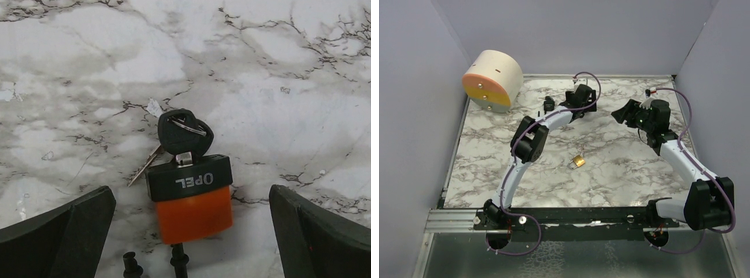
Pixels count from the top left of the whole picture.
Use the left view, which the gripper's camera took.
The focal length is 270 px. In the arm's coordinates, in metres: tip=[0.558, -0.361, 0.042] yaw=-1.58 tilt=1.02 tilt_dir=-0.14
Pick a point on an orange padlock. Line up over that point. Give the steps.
Orange padlock: pixel (192, 212)
Going straight down, the gripper lands at: (191, 191)
Gap right in the image ≈ -0.001 m
Gap up in the image ≈ -0.011 m
Image right, in the arm's axes = (cos(yaw), sin(yaw)) = (cos(-1.58), sin(-1.58)) = (-0.009, -1.000)
Image up, in the arm's axes = (-sin(yaw), cos(yaw)) = (1.000, -0.009)
Move = gap right · image right + gap up · image up = -0.001 · (-0.009, -1.000) + (-0.011) · (1.000, -0.009) = (-0.011, 0.001) m
Target = tip + move = (0.558, -0.361) + (-0.011, 0.001) = (0.547, -0.360) m
Distance to move = √((-0.011)² + 0.001²) = 0.011 m
Lined up before moving (within 0.02 m)? 0.011 < 0.02, so yes
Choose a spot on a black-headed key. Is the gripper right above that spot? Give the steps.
Black-headed key: pixel (184, 133)
Going straight down, the gripper lands at: (191, 191)
Gap right in the image ≈ -0.005 m
Gap up in the image ≈ 0.030 m
Image right, in the arm's axes = (cos(yaw), sin(yaw)) = (cos(-1.58), sin(-1.58)) = (-0.009, -1.000)
Image up, in the arm's axes = (-sin(yaw), cos(yaw)) = (1.000, -0.009)
Move = gap right · image right + gap up · image up = -0.005 · (-0.009, -1.000) + 0.030 · (1.000, -0.009) = (0.030, 0.005) m
Target = tip + move = (0.558, -0.361) + (0.030, 0.005) = (0.588, -0.356) m
Distance to move = √(0.030² + 0.005²) = 0.030 m
Lined up (within 0.02 m)? 0.030 ≥ 0.02, so no
